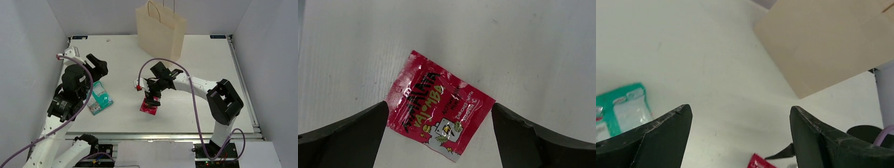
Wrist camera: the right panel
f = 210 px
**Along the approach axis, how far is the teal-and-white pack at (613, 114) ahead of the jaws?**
about 4.5 inches

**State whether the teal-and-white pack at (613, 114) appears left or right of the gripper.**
left

